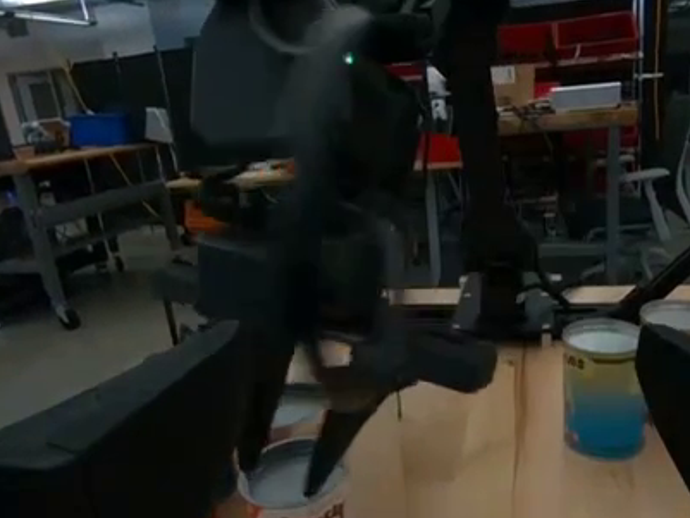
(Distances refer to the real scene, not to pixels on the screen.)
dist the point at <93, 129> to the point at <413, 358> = 153 inches
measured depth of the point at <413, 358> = 10 inches
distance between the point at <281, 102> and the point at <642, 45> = 146 inches
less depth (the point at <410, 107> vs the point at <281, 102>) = the point at <281, 102>
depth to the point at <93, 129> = 145 inches
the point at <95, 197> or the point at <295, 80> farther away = the point at <95, 197>
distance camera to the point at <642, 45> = 126 inches
